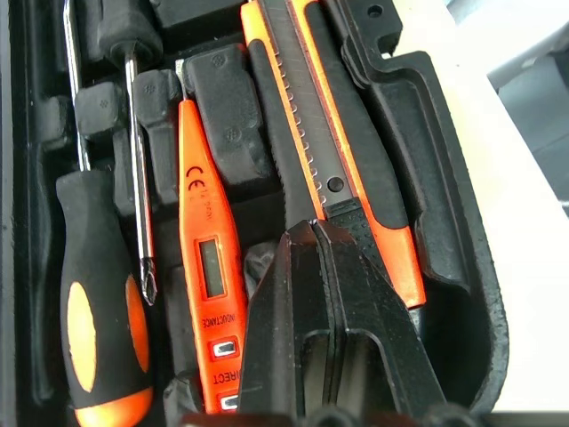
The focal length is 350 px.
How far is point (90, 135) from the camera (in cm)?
12.3
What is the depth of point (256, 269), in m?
0.10
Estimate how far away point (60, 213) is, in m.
0.12
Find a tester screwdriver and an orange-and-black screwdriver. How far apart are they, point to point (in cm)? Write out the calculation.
Tester screwdriver: pixel (206, 268), depth ≈ 10.4 cm
Orange-and-black screwdriver: pixel (100, 330), depth ≈ 10.0 cm
Offset in the image plane ≈ 3.5 cm
Depth offset = 10.4 - 10.0 = 0.4 cm
Distance = sqrt(offset in the image plane^2 + depth offset^2) = sqrt(3.5^2 + 0.4^2) = 3.5 cm
